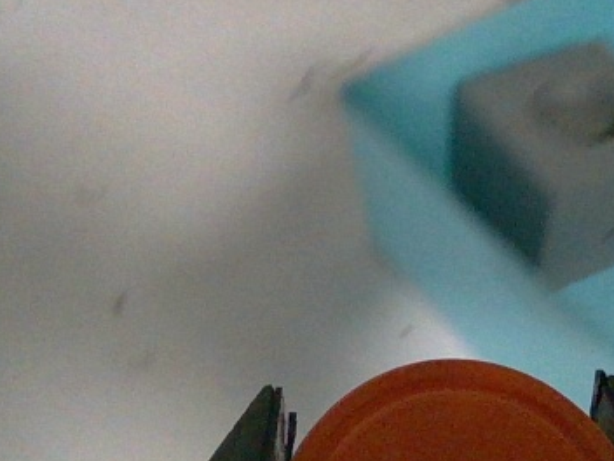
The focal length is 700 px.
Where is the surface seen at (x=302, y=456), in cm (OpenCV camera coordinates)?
(0.0, 2.8, 8.5)

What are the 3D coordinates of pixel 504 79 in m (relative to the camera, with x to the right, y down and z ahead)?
(0.105, -0.080, 0.362)

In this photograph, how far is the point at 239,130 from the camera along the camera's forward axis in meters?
0.498

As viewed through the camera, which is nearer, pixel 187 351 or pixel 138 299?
pixel 187 351

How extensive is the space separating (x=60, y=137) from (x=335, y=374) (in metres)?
0.280

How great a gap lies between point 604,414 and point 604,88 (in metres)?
0.304

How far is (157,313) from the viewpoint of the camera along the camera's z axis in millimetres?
396

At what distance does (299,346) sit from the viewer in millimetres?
374

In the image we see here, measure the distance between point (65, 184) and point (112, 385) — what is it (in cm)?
16.5

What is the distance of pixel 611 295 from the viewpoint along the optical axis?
0.366m

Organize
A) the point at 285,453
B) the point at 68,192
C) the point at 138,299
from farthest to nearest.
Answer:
the point at 68,192 > the point at 138,299 > the point at 285,453

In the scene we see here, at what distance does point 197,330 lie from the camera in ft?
1.264

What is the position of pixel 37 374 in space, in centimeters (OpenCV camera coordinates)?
(-14.2, 7.6, 37.5)

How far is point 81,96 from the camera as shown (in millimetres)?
540

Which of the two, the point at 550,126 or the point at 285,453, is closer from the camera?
the point at 285,453

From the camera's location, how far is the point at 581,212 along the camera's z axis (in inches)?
12.94

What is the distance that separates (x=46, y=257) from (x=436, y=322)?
0.780 feet

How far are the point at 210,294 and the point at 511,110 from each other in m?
0.194

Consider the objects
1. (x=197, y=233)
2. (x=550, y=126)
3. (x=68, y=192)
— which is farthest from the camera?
(x=68, y=192)

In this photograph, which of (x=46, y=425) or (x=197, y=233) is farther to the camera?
(x=197, y=233)

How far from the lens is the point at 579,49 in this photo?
0.371m

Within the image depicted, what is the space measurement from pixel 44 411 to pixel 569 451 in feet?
1.085

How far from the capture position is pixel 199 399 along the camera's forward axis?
1.173ft
